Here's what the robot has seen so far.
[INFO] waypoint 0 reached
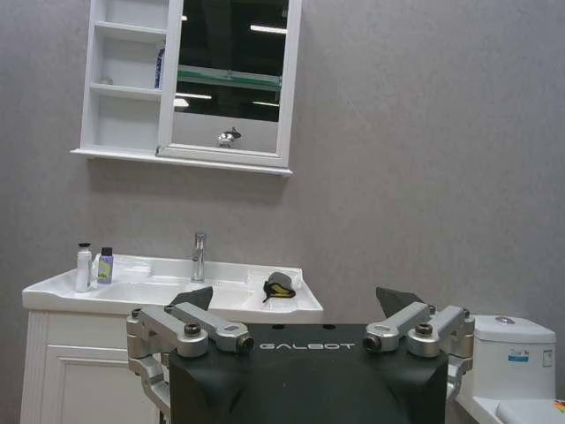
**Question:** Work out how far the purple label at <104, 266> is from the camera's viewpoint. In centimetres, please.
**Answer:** about 116 centimetres

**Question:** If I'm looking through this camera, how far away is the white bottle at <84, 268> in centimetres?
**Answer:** about 105 centimetres

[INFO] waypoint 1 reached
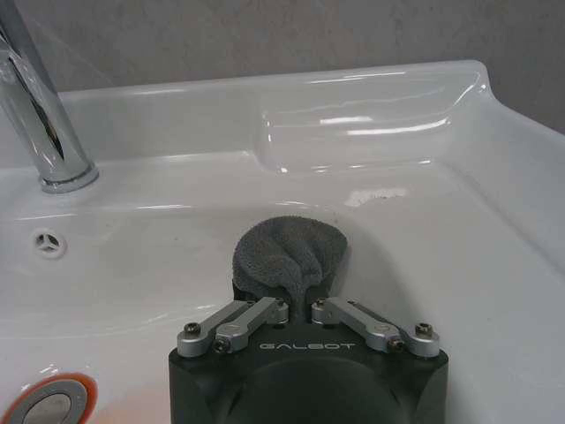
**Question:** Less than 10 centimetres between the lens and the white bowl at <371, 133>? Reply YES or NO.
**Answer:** NO

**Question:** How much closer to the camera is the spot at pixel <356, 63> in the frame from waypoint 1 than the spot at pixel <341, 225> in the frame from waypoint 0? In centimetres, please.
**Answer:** 108 centimetres

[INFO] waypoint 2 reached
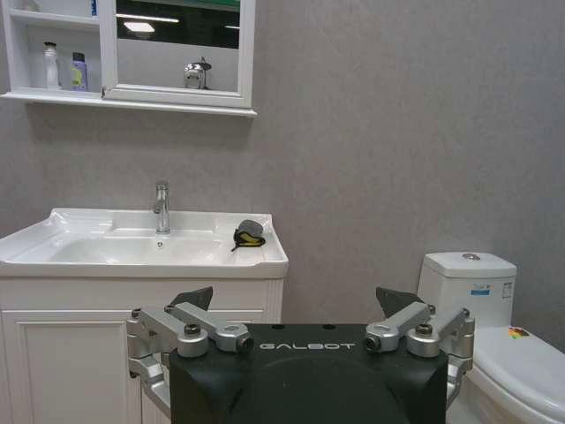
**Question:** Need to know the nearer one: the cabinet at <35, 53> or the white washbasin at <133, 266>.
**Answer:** the white washbasin

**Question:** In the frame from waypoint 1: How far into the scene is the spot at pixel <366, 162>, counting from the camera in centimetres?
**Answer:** about 32 centimetres

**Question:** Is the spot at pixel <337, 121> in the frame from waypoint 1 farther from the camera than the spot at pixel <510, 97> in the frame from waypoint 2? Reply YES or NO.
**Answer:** NO

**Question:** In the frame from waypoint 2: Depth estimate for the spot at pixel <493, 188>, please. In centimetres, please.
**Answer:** about 147 centimetres

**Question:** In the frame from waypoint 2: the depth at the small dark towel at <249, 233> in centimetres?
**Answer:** about 118 centimetres

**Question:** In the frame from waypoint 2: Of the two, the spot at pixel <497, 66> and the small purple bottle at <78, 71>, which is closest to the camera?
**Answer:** the small purple bottle at <78, 71>

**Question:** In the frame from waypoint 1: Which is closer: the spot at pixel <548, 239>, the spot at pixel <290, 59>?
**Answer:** the spot at pixel <548, 239>

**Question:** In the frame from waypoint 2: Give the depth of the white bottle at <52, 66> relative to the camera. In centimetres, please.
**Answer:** about 111 centimetres

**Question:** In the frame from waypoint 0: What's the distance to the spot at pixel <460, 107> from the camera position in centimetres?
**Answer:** about 144 centimetres

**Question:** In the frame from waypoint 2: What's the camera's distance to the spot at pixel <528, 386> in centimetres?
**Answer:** about 103 centimetres

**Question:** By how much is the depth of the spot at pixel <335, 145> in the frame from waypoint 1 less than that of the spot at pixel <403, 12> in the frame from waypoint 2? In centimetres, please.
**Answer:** 95 centimetres

